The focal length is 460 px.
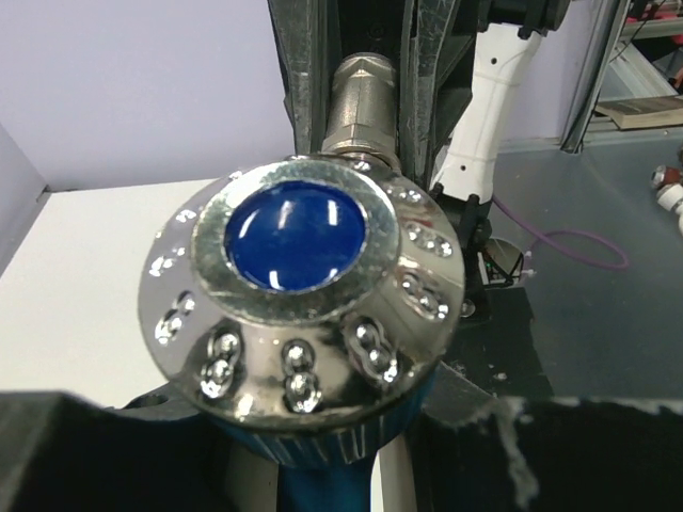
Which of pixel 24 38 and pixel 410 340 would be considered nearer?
pixel 410 340

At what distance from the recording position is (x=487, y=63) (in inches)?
19.35

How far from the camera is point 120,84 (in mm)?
797

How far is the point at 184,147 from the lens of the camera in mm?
885

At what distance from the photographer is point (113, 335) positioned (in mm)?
666

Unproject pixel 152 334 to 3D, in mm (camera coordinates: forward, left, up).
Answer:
(67, 27, -11)

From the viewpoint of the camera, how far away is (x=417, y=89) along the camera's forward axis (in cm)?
13.8

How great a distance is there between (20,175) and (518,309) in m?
0.93

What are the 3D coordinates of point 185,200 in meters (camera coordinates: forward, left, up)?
(0.851, 0.285, 0.102)

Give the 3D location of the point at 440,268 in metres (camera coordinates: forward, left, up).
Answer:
(0.069, -0.015, -0.002)

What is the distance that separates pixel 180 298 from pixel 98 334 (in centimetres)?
69.5

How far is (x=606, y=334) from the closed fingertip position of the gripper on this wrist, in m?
0.56

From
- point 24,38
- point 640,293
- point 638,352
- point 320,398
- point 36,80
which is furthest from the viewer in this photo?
point 36,80

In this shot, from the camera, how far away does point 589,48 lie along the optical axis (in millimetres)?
685

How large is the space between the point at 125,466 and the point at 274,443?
0.073 feet

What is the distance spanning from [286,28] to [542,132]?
0.79m

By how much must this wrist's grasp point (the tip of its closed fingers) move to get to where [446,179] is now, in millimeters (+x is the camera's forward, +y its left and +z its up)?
(391, -125, 107)

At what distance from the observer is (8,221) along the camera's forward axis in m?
0.86

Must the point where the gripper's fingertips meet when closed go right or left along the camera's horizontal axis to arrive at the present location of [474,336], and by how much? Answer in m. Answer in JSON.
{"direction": "right", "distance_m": 0.174}

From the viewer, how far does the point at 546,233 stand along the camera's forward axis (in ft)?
2.30

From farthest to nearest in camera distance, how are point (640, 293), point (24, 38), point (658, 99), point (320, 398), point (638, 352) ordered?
1. point (658, 99)
2. point (24, 38)
3. point (640, 293)
4. point (638, 352)
5. point (320, 398)

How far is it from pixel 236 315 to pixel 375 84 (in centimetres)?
10.6

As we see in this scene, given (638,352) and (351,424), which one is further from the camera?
(638,352)

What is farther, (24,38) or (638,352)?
(24,38)

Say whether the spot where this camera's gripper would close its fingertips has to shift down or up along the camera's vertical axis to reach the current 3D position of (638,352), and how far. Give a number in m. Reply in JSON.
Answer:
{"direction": "down", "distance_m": 0.102}

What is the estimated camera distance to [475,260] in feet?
2.10

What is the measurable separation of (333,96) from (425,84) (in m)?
0.03
